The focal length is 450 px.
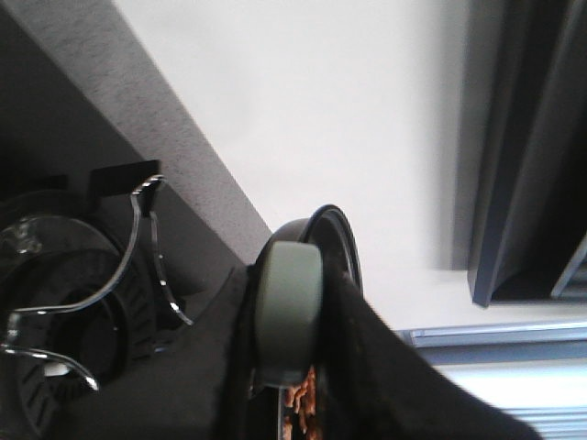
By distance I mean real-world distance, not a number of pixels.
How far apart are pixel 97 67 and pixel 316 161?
0.28m

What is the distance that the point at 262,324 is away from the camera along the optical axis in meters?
0.10

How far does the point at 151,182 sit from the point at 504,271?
0.64m

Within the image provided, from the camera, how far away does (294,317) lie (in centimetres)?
10.2

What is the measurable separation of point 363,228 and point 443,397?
64.2cm

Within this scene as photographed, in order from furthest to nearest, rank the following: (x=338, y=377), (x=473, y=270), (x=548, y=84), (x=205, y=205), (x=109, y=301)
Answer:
(x=473, y=270)
(x=205, y=205)
(x=548, y=84)
(x=109, y=301)
(x=338, y=377)

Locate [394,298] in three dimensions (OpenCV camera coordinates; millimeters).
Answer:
(217, 213, 971)

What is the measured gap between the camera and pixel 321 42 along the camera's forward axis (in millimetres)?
396

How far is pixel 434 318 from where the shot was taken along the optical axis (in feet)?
3.50

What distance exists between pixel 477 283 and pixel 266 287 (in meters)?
0.71

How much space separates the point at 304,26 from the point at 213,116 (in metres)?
0.16

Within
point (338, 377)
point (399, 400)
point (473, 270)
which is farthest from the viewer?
point (473, 270)

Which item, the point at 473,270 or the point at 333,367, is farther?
the point at 473,270

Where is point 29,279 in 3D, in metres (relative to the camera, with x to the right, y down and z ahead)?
(-0.135, 0.041, 0.232)

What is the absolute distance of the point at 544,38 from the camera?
327mm

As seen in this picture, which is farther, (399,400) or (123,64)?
(123,64)

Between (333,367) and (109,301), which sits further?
(109,301)

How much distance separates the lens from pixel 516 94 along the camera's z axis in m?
0.38

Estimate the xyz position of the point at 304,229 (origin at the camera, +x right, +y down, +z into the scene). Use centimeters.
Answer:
(0.5, 1.3, 19.2)

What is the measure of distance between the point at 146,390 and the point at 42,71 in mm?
288

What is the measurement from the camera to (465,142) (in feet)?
1.66

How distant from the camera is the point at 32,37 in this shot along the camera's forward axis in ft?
0.93

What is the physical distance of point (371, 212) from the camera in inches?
25.90
